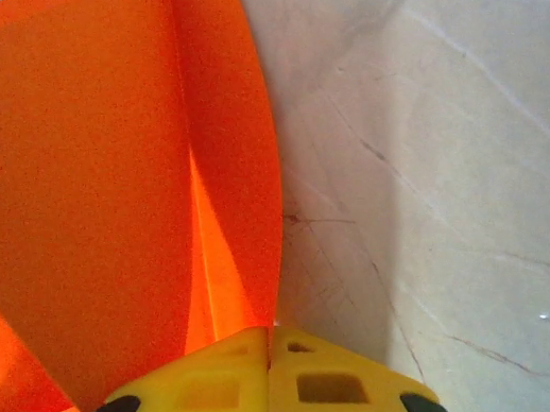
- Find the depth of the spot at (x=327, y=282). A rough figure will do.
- The spot at (x=327, y=282) sits about 8 cm away.
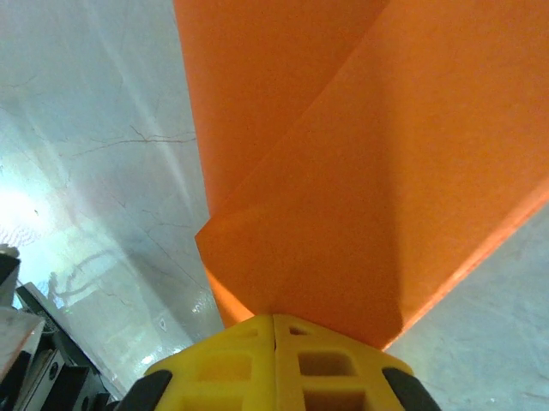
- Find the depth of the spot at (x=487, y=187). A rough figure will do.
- The spot at (x=487, y=187) sits about 4 cm away.
